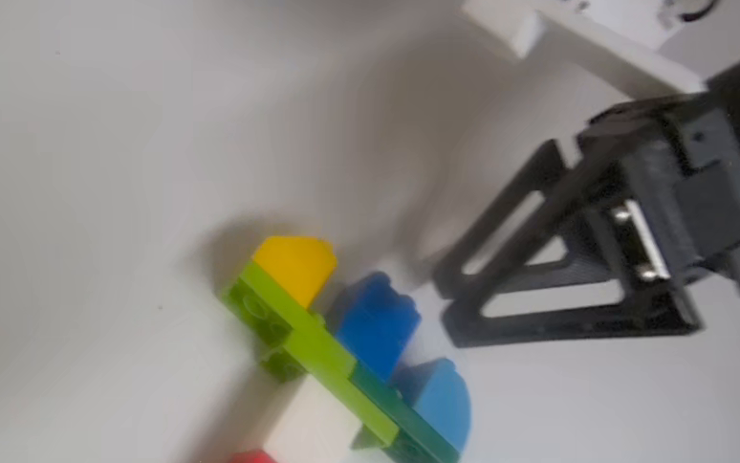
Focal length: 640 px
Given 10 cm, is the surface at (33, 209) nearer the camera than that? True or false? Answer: False
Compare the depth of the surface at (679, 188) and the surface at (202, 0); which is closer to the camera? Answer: The surface at (679, 188)
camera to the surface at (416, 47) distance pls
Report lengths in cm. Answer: Approximately 39.9 cm
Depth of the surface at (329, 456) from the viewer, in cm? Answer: Approximately 26.9 cm
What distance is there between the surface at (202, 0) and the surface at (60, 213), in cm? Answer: Approximately 13.1 cm
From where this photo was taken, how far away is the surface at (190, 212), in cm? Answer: Approximately 29.1 cm
